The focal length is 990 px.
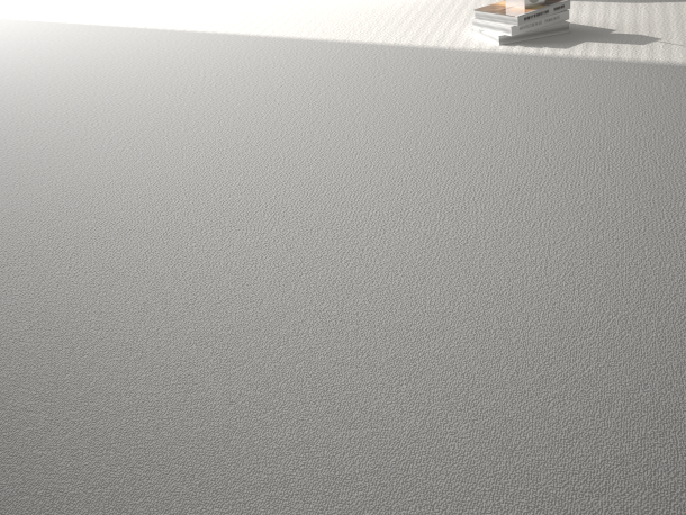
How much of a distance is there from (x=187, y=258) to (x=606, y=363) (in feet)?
2.75

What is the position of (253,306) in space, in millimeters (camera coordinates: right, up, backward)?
(-158, -84, -1776)

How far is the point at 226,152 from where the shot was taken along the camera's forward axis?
8.13 ft

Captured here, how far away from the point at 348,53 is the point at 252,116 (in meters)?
0.63

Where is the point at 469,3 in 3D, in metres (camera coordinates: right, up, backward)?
(0.48, 0.96, -3.70)

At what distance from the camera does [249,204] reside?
2178mm

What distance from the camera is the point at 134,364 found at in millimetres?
1640

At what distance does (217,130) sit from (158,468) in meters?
1.38

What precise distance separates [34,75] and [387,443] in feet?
7.69

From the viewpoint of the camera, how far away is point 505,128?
2.46 metres

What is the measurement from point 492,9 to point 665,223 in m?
1.46

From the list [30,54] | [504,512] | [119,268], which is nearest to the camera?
[504,512]

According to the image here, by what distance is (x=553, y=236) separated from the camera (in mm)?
1920

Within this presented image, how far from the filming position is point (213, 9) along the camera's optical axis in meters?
3.99

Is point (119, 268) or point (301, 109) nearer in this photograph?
point (119, 268)

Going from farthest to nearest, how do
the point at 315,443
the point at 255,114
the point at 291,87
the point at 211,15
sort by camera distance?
the point at 211,15
the point at 291,87
the point at 255,114
the point at 315,443

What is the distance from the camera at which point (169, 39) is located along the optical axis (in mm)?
3586

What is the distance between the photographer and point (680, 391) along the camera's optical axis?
4.79 ft

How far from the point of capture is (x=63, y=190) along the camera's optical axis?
7.67ft

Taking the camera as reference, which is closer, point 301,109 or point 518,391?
point 518,391

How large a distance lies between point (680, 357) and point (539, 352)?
0.21 meters

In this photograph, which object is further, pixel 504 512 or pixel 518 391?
pixel 518 391

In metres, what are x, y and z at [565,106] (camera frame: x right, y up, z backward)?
(0.58, 0.39, -2.57)
